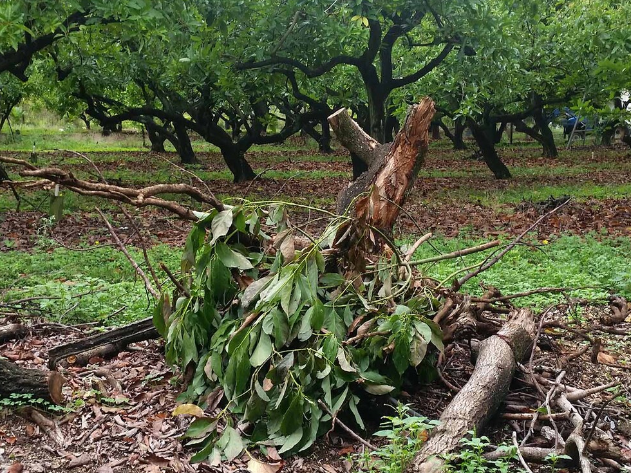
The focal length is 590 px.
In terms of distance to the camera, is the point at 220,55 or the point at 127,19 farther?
the point at 220,55

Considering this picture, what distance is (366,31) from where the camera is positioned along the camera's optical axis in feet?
31.9

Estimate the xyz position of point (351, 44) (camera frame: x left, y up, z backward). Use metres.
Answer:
(-0.67, 3.54, -10.90)

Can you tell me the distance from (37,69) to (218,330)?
14.6 m

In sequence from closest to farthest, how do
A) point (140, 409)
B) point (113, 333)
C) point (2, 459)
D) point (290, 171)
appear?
point (2, 459)
point (140, 409)
point (113, 333)
point (290, 171)

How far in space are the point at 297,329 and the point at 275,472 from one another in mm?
724

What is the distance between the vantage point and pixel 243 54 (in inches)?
378

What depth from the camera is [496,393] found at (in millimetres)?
3041

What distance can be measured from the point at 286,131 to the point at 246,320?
43.4 feet

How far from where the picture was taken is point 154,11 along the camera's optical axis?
5.99 metres

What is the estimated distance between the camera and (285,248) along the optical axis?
3387mm

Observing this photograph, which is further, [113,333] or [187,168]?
[187,168]

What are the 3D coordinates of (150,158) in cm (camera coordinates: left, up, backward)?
(630, 297, -2242)

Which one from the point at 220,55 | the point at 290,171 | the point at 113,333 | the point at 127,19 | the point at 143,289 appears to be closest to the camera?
the point at 113,333

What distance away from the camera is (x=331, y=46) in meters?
10.1

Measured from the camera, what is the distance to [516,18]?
9.72 meters

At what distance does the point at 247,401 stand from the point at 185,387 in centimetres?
66

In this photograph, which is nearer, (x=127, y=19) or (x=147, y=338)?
(x=147, y=338)

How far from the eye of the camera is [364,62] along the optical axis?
11.6m

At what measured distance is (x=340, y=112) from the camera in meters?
5.02

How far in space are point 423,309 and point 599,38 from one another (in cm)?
746

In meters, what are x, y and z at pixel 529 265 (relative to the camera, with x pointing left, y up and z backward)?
(-2.34, -0.32, -6.49)

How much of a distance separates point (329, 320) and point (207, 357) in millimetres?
763
